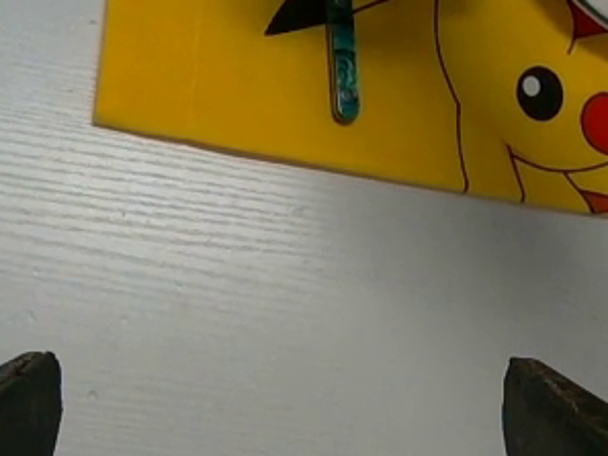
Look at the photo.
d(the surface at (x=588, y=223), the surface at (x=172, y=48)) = 23.3 centimeters.
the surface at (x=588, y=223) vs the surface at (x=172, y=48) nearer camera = The surface at (x=172, y=48).
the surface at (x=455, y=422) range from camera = 38.7 centimeters.
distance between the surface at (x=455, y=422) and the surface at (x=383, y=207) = 11.1 centimeters.
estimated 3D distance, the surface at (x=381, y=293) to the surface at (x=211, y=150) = 10.5 centimeters.
